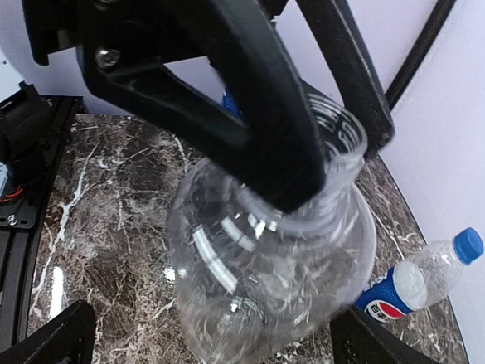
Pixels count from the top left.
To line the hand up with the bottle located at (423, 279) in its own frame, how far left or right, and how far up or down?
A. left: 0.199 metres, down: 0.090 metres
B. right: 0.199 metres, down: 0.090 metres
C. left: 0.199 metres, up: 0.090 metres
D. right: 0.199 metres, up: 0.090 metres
B.
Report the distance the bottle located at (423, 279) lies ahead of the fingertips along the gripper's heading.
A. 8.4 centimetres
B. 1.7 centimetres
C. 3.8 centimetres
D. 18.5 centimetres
A.
